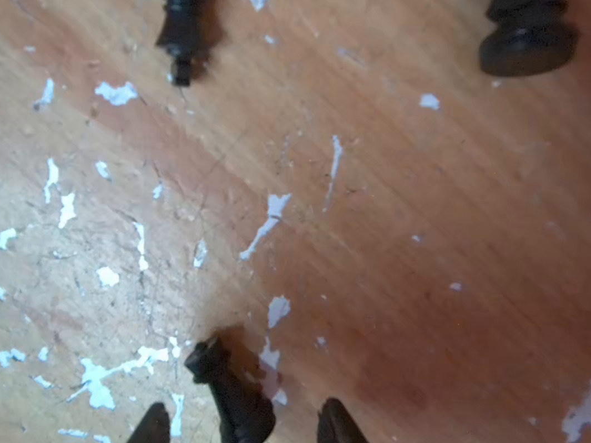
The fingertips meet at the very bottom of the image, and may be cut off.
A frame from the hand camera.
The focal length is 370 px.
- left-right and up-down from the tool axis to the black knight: Right 60 mm / up 89 mm.
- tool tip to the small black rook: 10 mm.
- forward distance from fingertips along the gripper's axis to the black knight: 28 mm.
